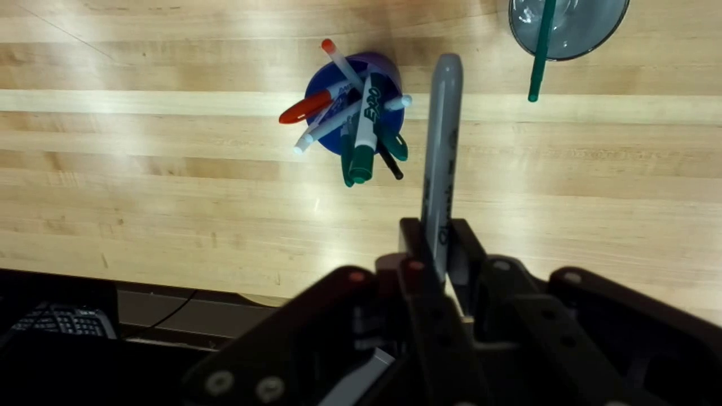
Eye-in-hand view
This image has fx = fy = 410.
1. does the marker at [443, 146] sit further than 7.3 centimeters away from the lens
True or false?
True.
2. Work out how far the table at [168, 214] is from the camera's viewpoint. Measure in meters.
It's roughly 0.532 meters from the lens.
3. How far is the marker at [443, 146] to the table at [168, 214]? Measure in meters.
That's roughly 0.472 meters.
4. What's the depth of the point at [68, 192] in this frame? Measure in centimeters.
Close to 54.1 centimeters.
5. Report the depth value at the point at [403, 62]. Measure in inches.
About 15.7 inches.
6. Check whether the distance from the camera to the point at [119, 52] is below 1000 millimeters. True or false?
True.
